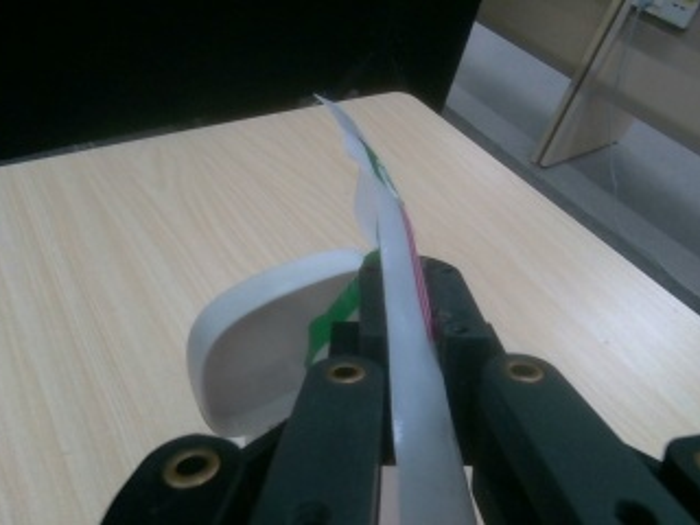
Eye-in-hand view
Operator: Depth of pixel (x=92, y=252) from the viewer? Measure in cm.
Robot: 36.8 centimeters
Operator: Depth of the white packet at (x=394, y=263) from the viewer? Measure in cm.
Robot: 9.7 centimeters
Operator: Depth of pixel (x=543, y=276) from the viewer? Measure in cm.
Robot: 43.6 centimeters
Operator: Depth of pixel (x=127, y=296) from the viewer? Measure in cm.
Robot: 34.7 centimeters
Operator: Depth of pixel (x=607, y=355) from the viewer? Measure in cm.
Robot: 38.3 centimeters
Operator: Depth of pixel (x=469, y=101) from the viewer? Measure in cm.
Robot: 207.5 centimeters
